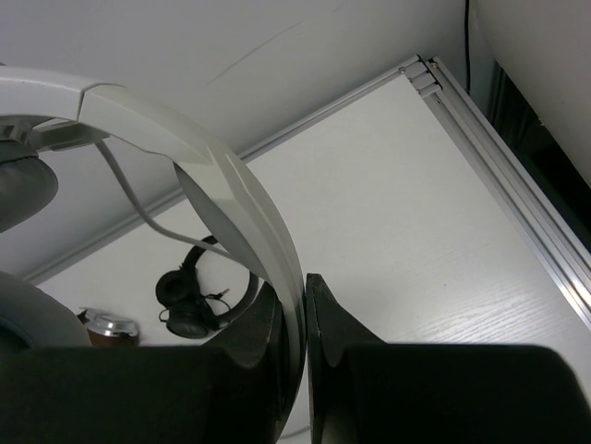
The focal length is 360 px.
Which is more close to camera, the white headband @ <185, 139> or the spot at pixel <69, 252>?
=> The white headband @ <185, 139>, it seems.
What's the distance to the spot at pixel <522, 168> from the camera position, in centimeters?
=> Approximately 51.3 centimeters.
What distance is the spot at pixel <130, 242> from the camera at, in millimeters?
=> Around 718 millimeters.
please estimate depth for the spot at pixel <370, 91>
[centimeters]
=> The depth is 63.6 centimeters.
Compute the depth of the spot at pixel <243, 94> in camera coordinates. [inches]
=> About 24.2 inches.
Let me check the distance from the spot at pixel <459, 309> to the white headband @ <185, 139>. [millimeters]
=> That's roughly 458 millimeters.
